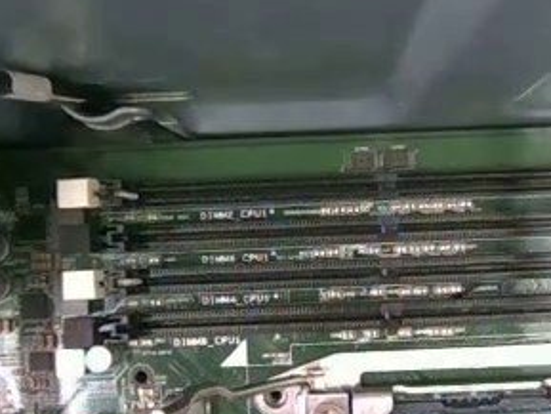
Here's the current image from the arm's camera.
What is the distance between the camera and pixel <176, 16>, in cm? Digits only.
11.2
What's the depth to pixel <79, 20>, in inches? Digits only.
4.4
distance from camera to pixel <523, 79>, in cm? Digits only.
14.5
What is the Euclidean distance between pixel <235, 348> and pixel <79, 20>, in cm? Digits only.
9.4
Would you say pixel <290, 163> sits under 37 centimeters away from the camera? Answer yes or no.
yes
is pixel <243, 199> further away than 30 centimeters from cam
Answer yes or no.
no
